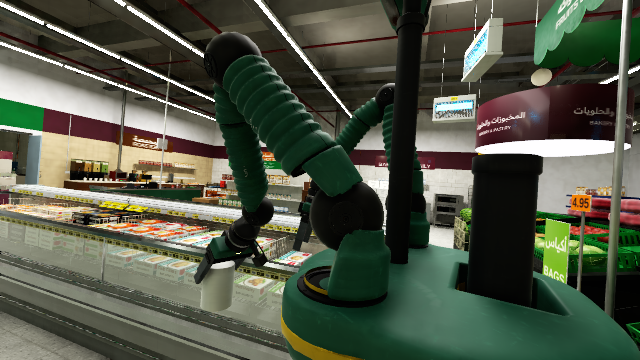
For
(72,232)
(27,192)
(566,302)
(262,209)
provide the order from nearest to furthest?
(566,302)
(262,209)
(72,232)
(27,192)

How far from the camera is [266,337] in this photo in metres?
1.46

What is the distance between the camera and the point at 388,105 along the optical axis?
73.1 centimetres

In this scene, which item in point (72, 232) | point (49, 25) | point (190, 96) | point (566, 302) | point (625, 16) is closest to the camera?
point (566, 302)

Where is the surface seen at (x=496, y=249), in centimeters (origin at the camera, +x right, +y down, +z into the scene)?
(27.3, 10.7, 39.9)

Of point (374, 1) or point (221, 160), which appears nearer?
point (374, 1)

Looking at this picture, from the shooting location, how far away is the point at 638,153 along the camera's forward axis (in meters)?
8.24

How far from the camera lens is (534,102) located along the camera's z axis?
13.621 ft

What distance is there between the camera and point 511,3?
484.2 cm

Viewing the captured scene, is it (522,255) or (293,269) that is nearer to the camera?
(522,255)

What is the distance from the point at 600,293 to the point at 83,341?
3.56 m

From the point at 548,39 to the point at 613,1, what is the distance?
2796mm

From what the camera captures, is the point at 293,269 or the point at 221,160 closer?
the point at 293,269

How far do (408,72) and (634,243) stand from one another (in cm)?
271.4

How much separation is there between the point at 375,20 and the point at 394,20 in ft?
19.42

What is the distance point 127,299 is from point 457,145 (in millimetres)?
11081

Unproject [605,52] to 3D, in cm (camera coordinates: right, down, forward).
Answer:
(320.6, -143.2, 289.8)

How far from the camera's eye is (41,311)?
2.16 metres

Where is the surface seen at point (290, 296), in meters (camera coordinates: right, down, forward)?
(-0.040, 0.156, 0.346)

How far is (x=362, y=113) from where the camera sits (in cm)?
78.1

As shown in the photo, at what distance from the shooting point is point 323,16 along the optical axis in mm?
4684

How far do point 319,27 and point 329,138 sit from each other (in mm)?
6650

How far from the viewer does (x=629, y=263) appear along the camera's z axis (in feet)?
5.10
